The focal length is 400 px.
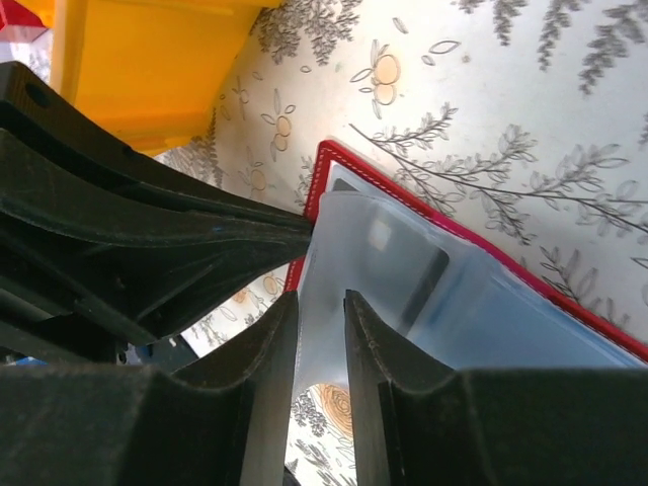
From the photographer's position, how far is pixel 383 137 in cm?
14.6

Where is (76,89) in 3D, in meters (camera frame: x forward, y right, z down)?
(0.147, -0.093, -0.059)

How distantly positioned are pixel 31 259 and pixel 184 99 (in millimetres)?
119

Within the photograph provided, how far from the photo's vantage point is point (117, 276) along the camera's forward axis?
0.470ft

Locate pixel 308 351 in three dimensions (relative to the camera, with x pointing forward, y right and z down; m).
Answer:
(0.202, -0.008, 0.053)

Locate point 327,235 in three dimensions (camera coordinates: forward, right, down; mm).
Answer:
(174, 1, -5)

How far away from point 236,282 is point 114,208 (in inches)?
2.65

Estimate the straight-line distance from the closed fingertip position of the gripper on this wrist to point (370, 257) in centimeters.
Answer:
2.7

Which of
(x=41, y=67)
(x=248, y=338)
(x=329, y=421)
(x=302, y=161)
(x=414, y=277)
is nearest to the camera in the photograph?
(x=248, y=338)

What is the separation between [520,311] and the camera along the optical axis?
0.122 meters

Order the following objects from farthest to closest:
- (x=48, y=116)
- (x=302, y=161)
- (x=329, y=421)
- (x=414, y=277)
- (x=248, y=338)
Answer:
(x=329, y=421)
(x=302, y=161)
(x=414, y=277)
(x=48, y=116)
(x=248, y=338)

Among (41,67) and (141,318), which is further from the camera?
(41,67)

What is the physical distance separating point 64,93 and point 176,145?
0.287ft

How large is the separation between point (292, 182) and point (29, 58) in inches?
18.28

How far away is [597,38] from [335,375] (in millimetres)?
169

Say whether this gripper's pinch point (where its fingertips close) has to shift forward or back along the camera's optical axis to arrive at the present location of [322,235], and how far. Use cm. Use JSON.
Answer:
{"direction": "forward", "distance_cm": 2.7}

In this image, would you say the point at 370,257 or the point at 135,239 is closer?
the point at 135,239

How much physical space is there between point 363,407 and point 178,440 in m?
0.053

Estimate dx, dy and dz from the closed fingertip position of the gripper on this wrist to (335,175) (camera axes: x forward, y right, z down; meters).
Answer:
(0.015, 0.006, -0.049)

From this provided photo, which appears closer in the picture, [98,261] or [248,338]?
[248,338]

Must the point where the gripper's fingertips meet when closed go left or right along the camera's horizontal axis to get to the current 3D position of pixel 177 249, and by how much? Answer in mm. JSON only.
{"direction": "left", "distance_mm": 53}

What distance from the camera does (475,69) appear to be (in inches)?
4.58

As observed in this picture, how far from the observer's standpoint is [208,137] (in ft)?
0.759

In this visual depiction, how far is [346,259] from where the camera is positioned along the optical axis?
169 millimetres

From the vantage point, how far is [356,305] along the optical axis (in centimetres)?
12.4

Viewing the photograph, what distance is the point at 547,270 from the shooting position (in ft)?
0.388

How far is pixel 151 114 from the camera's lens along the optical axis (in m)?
0.192
